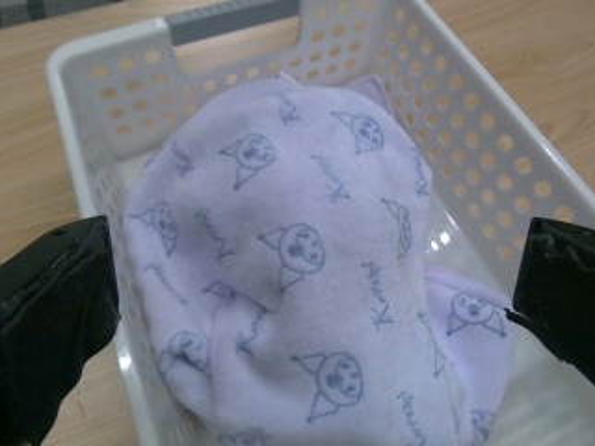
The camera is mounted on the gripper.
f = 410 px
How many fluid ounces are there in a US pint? A US pint contains 16 US fluid ounces.
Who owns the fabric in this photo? Can't tell from the photo.
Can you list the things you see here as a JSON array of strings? ["white perforated plastic basket", "pale purple cloth with printed characters", "wooden surface", "two black gripper fingers"]
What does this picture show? A pale purple cloth printed with cartoon faces and lettering lies crumpled in a white perforated basket on a wood-grain surface, with black gripper fingers at either side.
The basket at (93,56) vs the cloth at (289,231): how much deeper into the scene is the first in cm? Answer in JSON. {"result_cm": 3.8}
